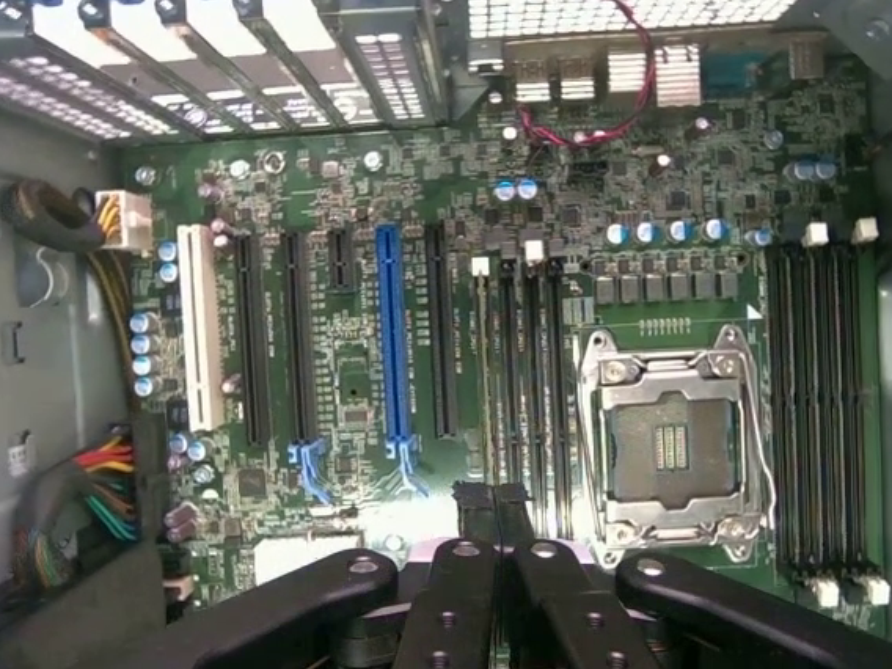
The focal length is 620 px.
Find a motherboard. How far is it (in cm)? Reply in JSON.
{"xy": [385, 319], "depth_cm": 26.0}
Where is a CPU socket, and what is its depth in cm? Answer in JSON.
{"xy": [676, 465], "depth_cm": 26.4}
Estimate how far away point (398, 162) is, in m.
0.267
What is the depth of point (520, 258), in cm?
26.3
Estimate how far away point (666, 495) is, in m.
0.264
